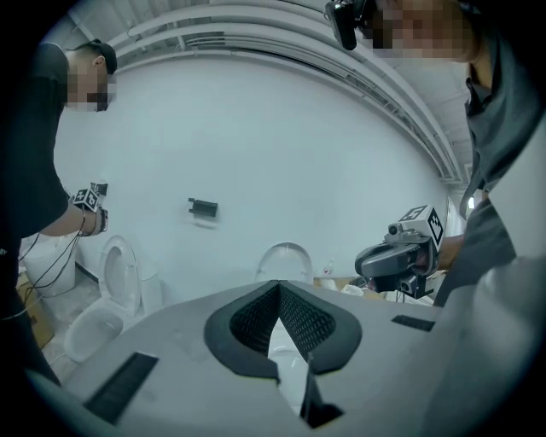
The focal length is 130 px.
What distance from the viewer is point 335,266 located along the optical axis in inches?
40.31

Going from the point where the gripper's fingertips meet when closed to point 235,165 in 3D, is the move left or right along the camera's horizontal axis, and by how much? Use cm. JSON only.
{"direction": "left", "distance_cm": 27.6}

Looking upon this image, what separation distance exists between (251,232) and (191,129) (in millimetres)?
872

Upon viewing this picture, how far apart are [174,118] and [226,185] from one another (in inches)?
27.85

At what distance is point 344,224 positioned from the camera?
39.70 inches

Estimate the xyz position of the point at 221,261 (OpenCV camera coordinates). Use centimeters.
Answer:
(-37.9, 31.2, 85.0)

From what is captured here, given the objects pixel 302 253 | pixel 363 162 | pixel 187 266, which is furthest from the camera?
pixel 363 162

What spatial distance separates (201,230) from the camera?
81.1 centimetres

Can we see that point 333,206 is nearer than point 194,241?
No

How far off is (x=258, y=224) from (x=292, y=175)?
16.69 inches

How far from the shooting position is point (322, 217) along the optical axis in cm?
96.3

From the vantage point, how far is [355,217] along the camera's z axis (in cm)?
102.7

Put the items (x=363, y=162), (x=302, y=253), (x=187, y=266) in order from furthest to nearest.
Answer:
1. (x=363, y=162)
2. (x=187, y=266)
3. (x=302, y=253)

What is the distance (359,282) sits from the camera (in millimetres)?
869

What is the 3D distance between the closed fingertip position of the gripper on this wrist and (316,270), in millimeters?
1012

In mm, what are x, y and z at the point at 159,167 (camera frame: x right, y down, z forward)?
(-819, -358, 704)

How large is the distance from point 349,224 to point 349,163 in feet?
1.76

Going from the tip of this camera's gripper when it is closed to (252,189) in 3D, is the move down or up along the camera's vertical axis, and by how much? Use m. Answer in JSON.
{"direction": "up", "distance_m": 0.242}

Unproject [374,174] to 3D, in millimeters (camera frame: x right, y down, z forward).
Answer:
(989, -428, 1049)

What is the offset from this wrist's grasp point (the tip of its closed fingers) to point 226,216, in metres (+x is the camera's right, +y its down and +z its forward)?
(-0.333, -0.063, 0.725)

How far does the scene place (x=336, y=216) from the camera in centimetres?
98.7

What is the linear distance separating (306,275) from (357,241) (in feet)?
2.17

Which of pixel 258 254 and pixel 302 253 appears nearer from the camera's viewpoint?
pixel 302 253

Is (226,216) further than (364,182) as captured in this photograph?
No

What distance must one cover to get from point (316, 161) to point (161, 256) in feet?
4.52

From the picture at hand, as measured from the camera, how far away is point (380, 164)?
1.06 meters

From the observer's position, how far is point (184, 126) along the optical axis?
27.87 inches
